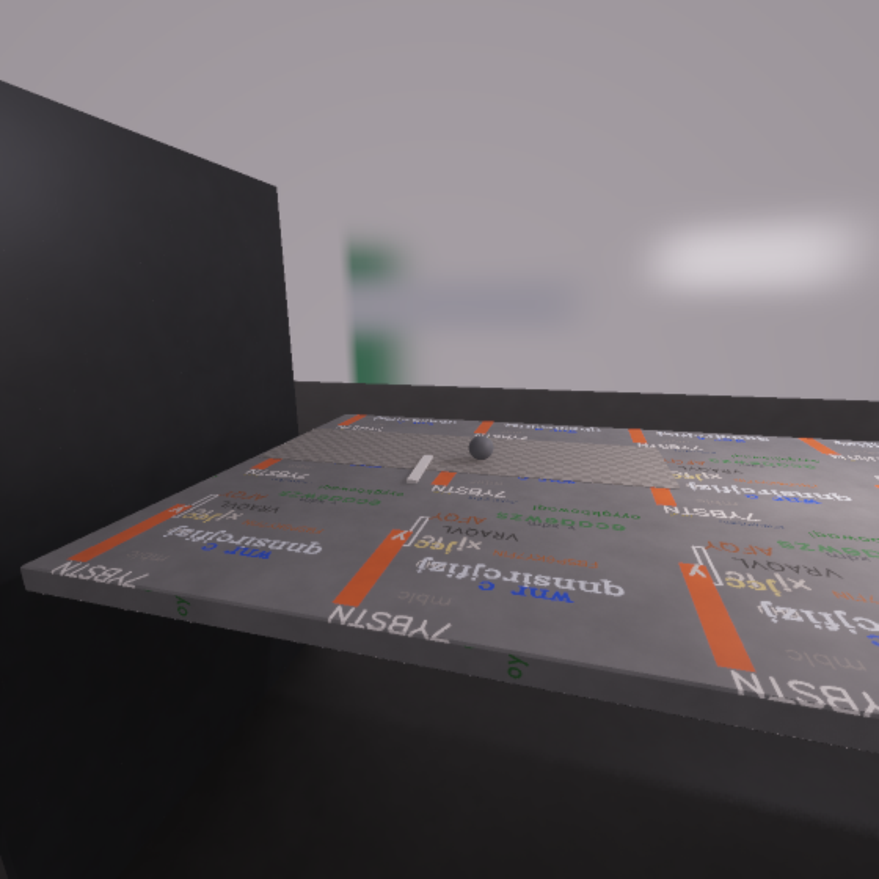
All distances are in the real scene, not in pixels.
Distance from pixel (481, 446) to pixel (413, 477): 13.3cm
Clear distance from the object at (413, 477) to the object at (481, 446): 6.1cm
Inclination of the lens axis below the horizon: 15 degrees
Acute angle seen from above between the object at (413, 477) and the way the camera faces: 10 degrees
